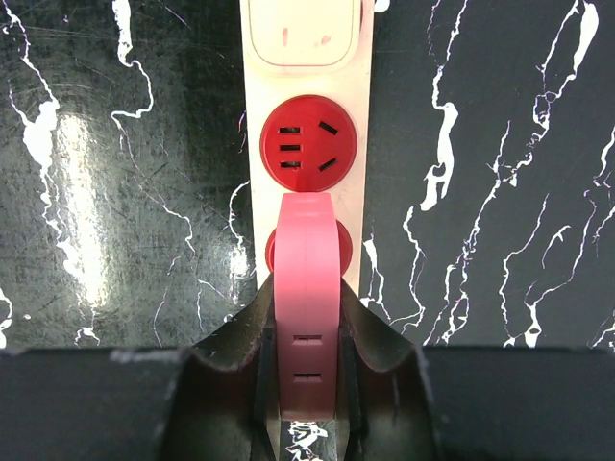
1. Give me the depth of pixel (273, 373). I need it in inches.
4.1 in
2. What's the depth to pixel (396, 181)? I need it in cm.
18.4 cm
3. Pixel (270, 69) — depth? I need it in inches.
5.2 in
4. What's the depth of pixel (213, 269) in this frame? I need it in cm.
18.8 cm
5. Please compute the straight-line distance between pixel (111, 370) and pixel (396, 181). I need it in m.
0.166 m
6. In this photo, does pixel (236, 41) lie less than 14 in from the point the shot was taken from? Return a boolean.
true
